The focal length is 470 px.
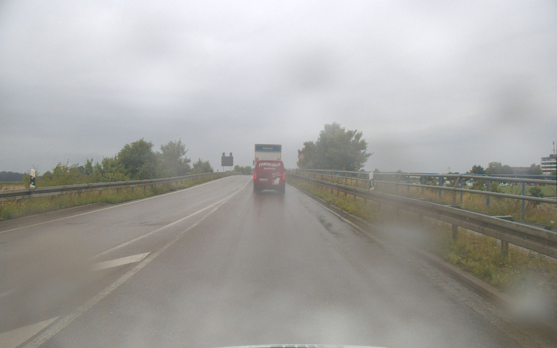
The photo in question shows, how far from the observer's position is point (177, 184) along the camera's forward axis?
34.3 meters

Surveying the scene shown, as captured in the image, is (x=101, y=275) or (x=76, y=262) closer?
(x=101, y=275)

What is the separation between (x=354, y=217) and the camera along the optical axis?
14.8m

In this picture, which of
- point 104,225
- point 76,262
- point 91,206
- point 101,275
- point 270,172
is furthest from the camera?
point 270,172

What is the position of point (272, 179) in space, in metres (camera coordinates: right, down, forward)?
(-0.57, 0.46, 26.08)

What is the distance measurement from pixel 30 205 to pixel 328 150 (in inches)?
1973

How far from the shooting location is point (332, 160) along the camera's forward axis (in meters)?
63.6

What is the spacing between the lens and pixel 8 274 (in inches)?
269

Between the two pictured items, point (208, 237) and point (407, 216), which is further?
point (407, 216)

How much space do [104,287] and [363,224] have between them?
841 cm

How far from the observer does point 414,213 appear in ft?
41.7

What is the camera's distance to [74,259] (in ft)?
26.5

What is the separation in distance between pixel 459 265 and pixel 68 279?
18.7 ft

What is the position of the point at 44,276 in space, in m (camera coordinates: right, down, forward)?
(-3.41, 1.44, 6.71)

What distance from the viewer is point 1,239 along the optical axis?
34.6 ft

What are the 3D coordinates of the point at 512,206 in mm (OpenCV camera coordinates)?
(7229, 1044, 14733)

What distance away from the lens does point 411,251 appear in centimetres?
881

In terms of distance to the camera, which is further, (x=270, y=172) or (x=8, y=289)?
(x=270, y=172)

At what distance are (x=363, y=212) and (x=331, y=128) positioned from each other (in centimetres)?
5031

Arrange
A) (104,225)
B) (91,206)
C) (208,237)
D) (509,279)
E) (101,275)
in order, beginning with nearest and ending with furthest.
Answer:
(509,279) → (101,275) → (208,237) → (104,225) → (91,206)

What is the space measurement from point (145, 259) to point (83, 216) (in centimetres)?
851

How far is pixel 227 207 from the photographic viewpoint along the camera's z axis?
17688 millimetres

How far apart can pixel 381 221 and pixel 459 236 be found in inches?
135
